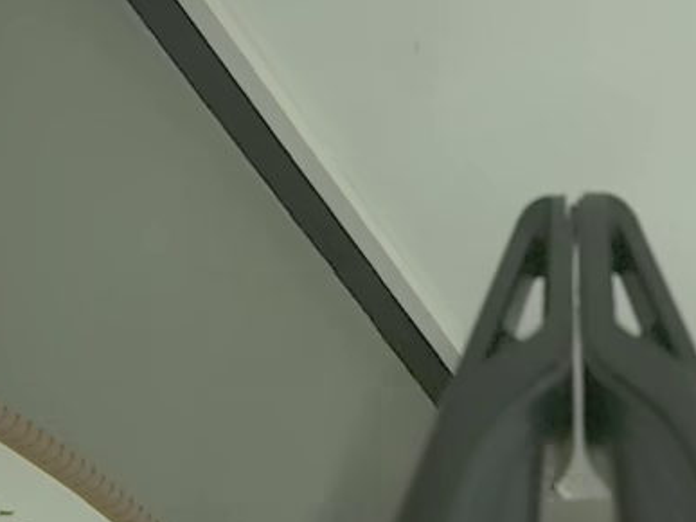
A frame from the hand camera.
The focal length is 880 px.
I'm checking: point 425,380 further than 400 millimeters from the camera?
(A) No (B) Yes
B
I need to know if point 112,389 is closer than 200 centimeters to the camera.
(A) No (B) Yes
B
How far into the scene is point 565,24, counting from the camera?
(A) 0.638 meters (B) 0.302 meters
A
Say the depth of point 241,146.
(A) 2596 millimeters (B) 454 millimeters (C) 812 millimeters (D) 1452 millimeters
C
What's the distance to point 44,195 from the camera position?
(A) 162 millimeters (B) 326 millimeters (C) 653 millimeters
C
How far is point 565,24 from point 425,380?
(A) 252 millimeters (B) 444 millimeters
B
